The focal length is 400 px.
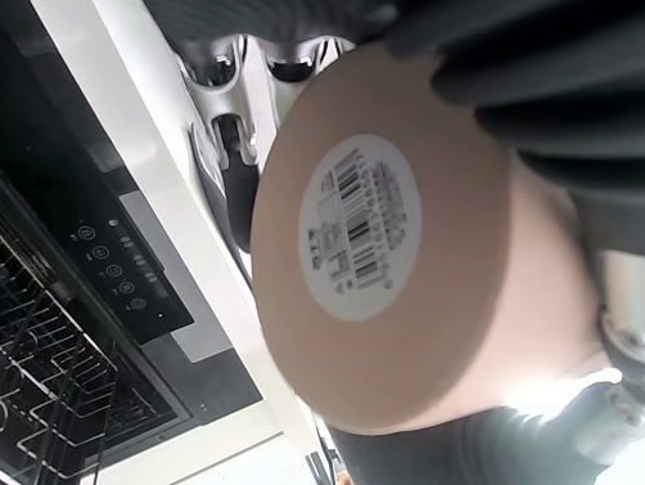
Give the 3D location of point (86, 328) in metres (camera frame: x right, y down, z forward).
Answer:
(-0.301, 0.111, 0.549)

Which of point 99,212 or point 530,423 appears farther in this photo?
point 99,212

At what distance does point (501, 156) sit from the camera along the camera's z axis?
0.198 ft

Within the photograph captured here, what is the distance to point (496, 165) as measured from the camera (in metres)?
0.061

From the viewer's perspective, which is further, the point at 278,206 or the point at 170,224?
the point at 170,224

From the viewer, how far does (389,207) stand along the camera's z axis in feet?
0.247

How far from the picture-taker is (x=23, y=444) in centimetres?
49.9

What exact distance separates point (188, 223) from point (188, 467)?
16.86 inches

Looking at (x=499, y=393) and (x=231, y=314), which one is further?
(x=231, y=314)

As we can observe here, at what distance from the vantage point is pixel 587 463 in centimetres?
9.8

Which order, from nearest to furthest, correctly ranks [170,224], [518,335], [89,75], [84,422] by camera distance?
[518,335] → [89,75] → [170,224] → [84,422]

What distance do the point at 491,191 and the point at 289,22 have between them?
0.155ft

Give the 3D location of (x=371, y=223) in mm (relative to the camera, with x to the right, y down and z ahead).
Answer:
(10, -4, 79)

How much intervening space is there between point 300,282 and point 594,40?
0.235 ft

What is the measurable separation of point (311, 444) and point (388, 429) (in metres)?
0.620

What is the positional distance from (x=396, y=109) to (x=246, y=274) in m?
0.401

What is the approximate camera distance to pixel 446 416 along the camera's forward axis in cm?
7.1

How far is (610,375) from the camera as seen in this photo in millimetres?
88

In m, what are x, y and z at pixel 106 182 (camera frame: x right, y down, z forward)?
(-0.202, -0.057, 0.399)

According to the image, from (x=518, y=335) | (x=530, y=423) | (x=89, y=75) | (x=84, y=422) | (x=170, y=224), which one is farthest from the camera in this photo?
(x=84, y=422)

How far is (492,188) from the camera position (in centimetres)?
6.1

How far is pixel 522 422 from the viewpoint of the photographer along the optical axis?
0.321 feet

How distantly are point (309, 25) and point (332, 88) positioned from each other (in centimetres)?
1.8
